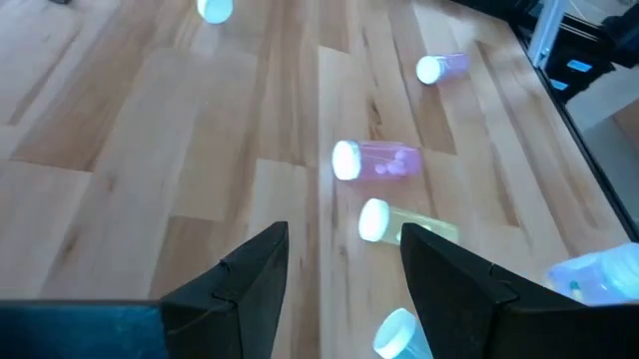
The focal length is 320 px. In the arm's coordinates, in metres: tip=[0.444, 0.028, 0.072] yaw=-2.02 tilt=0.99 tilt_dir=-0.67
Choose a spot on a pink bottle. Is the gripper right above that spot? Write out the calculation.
Pink bottle: pixel (376, 159)
Spot straight below the gripper: (294, 300)
Gap right in the picture ~ 0.049 m
Gap up in the picture ~ 0.094 m
Picture right, in the arm's axes = (cos(yaw), sin(yaw)) = (cos(-2.02), sin(-2.02)) = (-0.434, -0.901)
Picture up, in the arm's axes = (-sin(yaw), cos(yaw)) = (0.901, -0.434)
Move = gap right * picture right + gap up * picture up = 0.049 * (-0.434, -0.901) + 0.094 * (0.901, -0.434) = (0.063, -0.085) m
Target = tip + move = (0.444, 0.028) + (0.063, -0.085) = (0.507, -0.057) m
Length of the move = sqrt(0.063**2 + (-0.085)**2) = 0.106 m
Lined up (within 0.02 m)? 0.106 >= 0.02, so no
